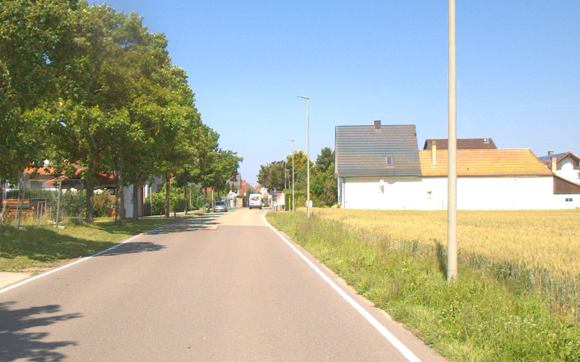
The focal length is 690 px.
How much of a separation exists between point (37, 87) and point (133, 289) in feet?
23.1

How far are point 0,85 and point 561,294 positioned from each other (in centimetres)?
1431

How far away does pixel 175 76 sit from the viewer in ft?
149

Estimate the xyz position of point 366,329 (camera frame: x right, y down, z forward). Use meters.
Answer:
(0.90, 1.68, 8.17)

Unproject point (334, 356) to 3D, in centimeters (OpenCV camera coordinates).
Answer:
(44, 166, 680)

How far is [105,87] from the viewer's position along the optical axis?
98.0ft

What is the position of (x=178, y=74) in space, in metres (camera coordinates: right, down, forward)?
(-7.41, -6.75, 45.29)

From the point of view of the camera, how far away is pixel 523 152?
267 ft

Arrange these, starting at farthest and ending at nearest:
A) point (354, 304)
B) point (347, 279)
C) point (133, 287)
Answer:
point (347, 279) > point (133, 287) > point (354, 304)

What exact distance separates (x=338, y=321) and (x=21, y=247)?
13.4 meters

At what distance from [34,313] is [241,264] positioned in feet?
24.1

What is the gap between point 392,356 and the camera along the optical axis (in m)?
6.83

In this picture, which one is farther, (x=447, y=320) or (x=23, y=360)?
(x=447, y=320)

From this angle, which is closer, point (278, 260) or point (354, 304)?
point (354, 304)

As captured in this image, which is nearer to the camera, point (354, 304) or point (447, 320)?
point (447, 320)

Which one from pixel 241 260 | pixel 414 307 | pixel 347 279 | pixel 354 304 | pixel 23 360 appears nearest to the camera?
pixel 23 360

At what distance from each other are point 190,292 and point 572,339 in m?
6.59

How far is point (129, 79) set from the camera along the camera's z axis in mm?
28368

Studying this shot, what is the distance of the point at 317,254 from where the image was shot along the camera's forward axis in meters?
18.5

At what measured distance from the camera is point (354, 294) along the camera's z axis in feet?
36.6

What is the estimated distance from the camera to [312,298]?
10.7 metres

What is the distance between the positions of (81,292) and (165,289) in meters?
1.39

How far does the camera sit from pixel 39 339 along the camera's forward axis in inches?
289
